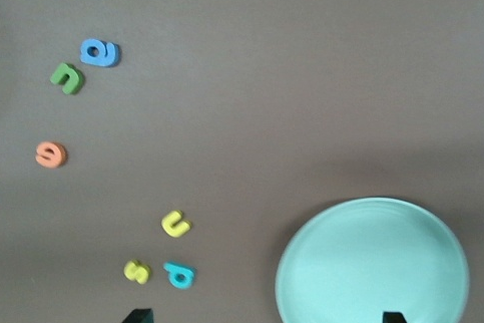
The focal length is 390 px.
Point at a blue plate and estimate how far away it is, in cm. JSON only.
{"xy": [371, 257], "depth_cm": 41.7}
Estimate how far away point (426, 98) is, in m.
0.387
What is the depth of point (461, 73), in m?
0.382
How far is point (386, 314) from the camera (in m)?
0.140
